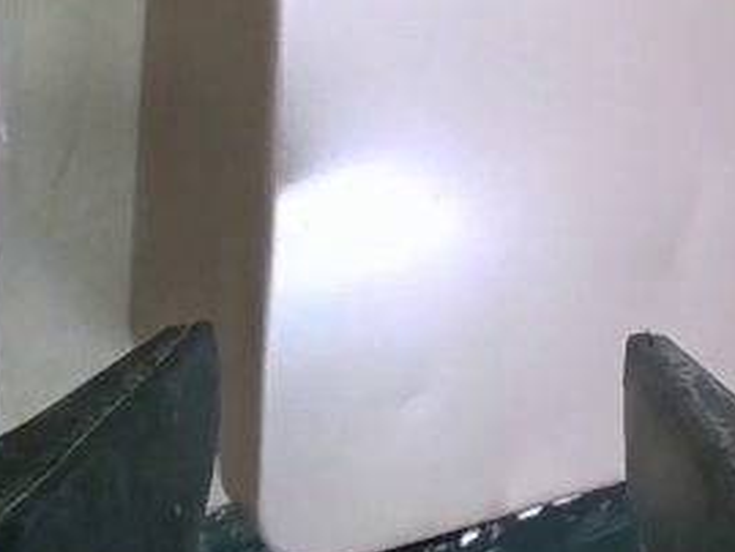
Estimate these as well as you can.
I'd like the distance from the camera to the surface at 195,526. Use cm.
14.1 centimetres
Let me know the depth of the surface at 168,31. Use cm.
21.6 centimetres
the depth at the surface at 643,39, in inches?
7.6 inches
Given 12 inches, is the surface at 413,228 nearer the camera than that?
yes
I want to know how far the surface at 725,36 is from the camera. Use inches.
7.9 inches
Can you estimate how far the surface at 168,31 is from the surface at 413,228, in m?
0.065 metres
